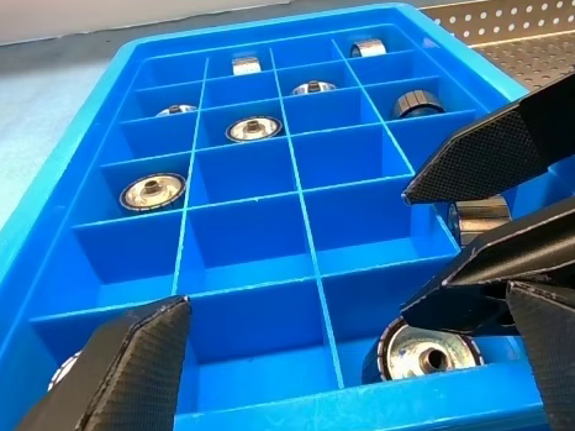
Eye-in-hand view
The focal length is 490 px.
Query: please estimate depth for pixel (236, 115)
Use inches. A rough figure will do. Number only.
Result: 11
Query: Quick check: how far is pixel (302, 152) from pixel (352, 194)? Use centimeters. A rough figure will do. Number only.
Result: 6
